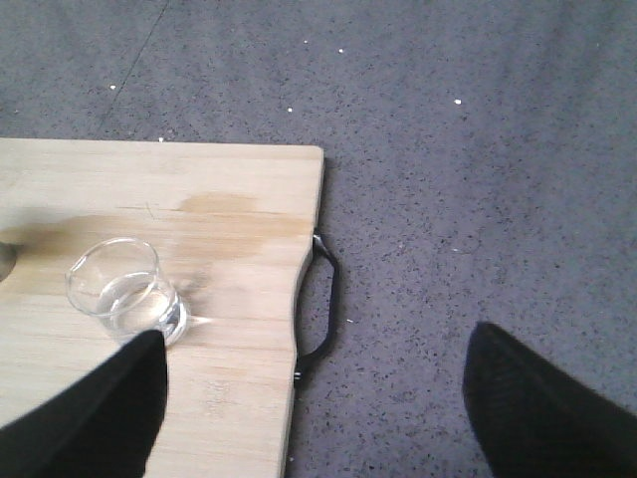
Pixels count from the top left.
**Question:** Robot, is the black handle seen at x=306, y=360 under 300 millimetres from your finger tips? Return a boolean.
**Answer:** true

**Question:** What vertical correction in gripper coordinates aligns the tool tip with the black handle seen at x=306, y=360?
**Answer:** 108 millimetres down

